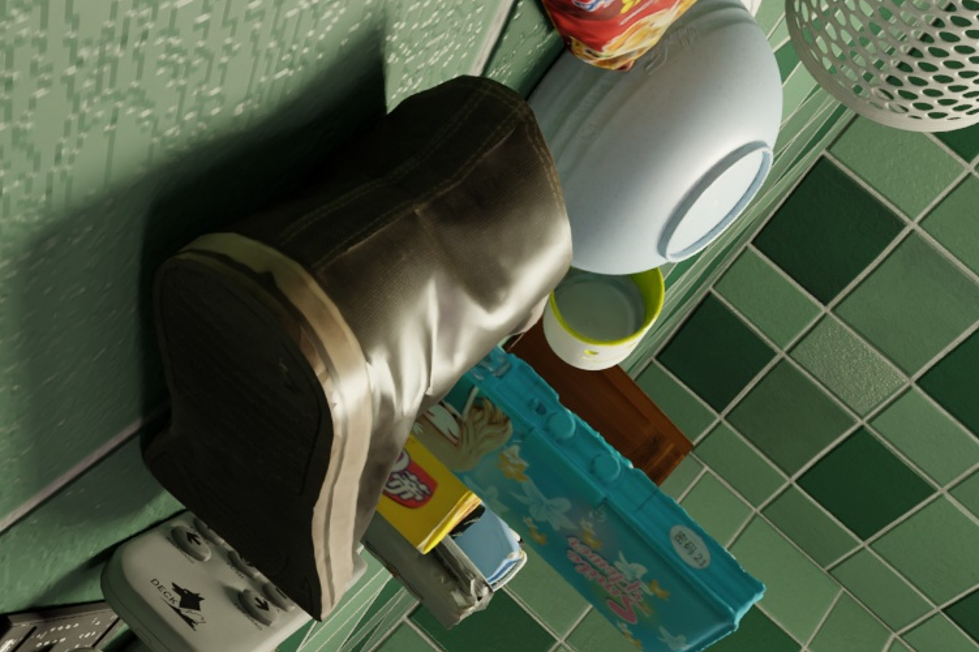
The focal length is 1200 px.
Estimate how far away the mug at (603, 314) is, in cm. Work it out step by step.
Opposite edges: (544, 314), (660, 314)
True size ≈ 8.8 cm
Size in pixels = 660 − 544 = 116 px
Depth = focal length × true size / size in pixels = 1200 × 8.8 / 116 = 91.0 cm
